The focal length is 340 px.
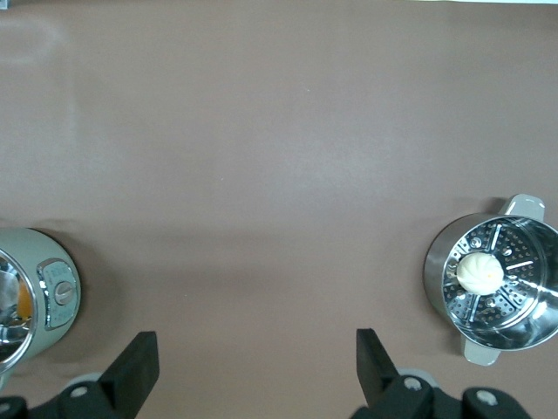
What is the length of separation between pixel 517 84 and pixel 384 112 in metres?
0.252

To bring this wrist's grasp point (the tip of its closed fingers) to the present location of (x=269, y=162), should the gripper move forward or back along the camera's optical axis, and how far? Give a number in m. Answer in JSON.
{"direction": "forward", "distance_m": 0.481}

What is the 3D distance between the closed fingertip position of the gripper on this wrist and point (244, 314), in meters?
0.526

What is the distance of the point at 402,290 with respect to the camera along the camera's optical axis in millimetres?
655

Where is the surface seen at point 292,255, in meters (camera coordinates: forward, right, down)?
(0.655, 0.022, 0.086)

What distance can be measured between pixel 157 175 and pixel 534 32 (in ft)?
2.464

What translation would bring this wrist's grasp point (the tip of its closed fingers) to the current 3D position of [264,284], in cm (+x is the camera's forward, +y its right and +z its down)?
(49.7, -2.2, 8.3)

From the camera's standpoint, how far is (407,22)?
24.43 inches

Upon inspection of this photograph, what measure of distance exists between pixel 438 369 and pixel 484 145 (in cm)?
44.6

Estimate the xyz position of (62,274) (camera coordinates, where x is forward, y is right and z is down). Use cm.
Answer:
(59.6, -39.0, 11.3)

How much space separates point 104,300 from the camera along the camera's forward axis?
2.200 feet

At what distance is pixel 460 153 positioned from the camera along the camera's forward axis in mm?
634

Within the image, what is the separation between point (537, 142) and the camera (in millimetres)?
630

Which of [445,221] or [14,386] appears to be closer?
[445,221]

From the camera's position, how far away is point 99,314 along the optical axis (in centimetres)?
67.3

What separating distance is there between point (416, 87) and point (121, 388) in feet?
2.184

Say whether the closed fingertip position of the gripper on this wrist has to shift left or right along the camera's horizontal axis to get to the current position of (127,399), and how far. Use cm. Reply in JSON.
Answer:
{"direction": "left", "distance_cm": 4.4}

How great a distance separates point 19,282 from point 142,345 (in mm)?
663

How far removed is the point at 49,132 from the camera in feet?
2.132

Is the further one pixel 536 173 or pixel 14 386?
pixel 14 386

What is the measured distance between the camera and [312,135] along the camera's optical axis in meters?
0.639

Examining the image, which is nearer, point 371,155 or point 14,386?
point 371,155

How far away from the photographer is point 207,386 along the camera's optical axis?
2.221 feet

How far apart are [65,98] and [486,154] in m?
0.811

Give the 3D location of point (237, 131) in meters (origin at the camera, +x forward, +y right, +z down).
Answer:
(0.642, -0.083, -0.151)
